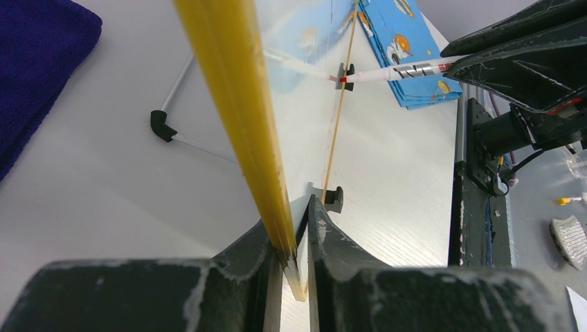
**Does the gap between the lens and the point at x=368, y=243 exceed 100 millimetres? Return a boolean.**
True

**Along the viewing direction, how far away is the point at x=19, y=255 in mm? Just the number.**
159

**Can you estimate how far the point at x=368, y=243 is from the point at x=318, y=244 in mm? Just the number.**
227

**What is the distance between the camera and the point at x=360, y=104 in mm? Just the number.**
376

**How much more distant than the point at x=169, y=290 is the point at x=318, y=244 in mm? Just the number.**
56

